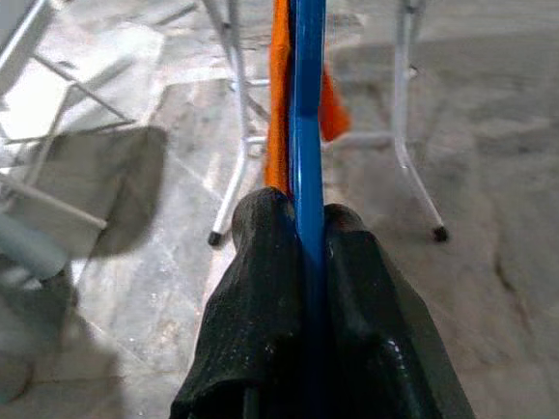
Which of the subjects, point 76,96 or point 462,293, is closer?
point 462,293

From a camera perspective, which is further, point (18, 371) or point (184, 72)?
point (184, 72)

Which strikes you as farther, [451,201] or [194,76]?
[194,76]

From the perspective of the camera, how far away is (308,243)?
2.96 inches

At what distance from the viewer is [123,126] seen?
1.18 meters

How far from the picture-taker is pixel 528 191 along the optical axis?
0.89 m

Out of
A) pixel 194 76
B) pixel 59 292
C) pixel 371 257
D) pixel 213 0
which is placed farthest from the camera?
pixel 194 76

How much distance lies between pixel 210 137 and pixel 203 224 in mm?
298

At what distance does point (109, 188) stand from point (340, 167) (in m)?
0.61

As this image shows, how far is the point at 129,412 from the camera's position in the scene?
715mm

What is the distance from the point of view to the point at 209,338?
61mm

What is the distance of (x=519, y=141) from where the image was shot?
0.97 meters

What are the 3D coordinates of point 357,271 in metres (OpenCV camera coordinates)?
(0.013, 0.010, 0.066)

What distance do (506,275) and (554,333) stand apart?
126mm

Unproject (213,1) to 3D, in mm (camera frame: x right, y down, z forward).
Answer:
(-120, -380, 709)

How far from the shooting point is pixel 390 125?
105.1 centimetres

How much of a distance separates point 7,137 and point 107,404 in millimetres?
941

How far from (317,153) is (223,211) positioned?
0.81m

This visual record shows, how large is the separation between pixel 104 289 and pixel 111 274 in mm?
36

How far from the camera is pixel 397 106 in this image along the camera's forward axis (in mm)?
810

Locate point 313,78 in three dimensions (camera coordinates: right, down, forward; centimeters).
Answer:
(0.8, -3.1, 9.2)

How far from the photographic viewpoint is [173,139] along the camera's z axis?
1125mm

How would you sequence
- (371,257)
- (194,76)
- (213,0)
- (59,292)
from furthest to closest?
(194,76) > (59,292) > (213,0) > (371,257)
